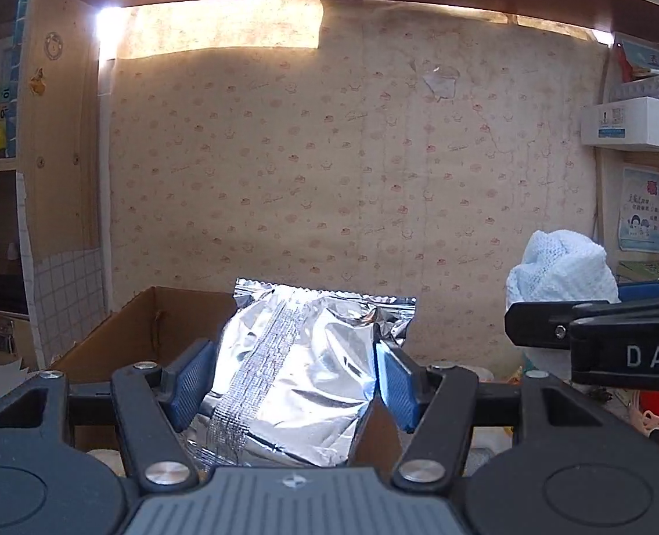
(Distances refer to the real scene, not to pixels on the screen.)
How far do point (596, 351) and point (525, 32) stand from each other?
0.41 meters

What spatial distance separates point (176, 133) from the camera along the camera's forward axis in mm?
432

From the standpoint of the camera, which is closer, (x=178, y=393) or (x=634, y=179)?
(x=178, y=393)

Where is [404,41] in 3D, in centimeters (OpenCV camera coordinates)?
(8.0, -22.6, 39.0)

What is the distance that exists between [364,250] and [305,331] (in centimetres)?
30.5

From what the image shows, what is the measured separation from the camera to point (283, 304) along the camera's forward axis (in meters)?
0.16

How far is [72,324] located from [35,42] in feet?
0.99

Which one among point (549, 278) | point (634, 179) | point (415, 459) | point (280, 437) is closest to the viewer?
point (415, 459)

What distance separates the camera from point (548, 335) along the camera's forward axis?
0.15 m

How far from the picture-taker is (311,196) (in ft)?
1.45

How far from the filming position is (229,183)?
1.455ft

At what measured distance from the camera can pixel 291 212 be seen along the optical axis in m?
0.45

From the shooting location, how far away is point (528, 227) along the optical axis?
1.425 ft

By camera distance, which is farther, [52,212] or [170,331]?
[170,331]

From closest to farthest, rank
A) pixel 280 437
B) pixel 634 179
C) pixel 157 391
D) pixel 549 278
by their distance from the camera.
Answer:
1. pixel 157 391
2. pixel 280 437
3. pixel 549 278
4. pixel 634 179

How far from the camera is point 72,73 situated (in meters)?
0.37

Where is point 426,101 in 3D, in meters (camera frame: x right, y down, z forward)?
(0.101, -0.167, 0.411)

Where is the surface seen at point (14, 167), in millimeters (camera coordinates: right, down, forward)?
(-294, -90, 318)

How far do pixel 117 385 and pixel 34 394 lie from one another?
0.02m

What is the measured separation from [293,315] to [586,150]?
415 mm

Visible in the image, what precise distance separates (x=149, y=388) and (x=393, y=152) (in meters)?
0.38

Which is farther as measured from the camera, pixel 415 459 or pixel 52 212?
pixel 52 212

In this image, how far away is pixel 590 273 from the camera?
16.3cm
